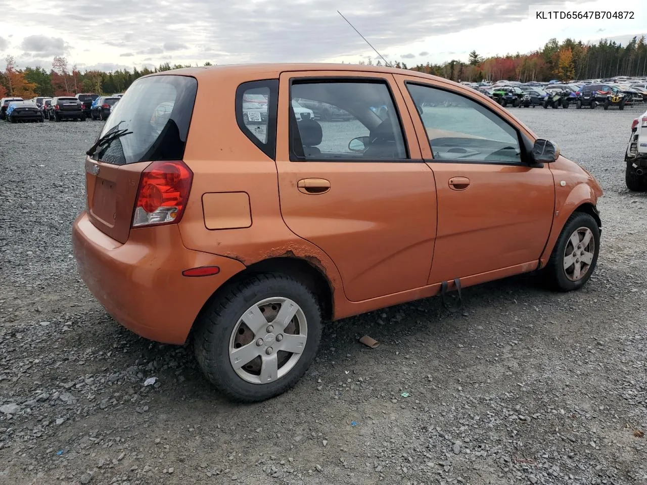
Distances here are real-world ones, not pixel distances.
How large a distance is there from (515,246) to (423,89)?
4.53 feet

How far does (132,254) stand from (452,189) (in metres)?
2.01

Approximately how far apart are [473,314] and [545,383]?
103 centimetres

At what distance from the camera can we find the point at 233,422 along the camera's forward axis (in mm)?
2754

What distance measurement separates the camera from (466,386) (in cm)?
309

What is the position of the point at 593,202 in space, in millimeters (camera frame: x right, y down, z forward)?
(2307, -343, 4418)

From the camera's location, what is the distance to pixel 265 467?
243 centimetres

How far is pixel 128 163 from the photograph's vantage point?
2682mm

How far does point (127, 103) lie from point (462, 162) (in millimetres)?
2172

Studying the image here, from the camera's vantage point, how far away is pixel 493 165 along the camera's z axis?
3.64 meters

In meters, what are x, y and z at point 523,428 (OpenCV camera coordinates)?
(1.04, 0.97, 2.70)

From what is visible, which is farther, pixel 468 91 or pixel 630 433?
pixel 468 91

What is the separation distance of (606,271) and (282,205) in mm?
3775

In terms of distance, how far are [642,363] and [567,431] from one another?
1053mm

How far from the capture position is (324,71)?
121 inches

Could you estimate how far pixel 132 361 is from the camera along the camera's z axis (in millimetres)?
3324

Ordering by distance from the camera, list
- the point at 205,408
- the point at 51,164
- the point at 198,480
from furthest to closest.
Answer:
the point at 51,164 → the point at 205,408 → the point at 198,480

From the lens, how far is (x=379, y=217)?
307 cm

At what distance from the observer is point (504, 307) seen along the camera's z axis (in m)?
4.23

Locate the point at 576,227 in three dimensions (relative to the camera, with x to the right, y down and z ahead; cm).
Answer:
(211, -12, 432)

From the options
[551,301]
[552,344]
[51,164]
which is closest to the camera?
[552,344]

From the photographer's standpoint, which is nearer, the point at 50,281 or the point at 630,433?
the point at 630,433

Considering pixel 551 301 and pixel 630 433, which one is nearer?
pixel 630 433
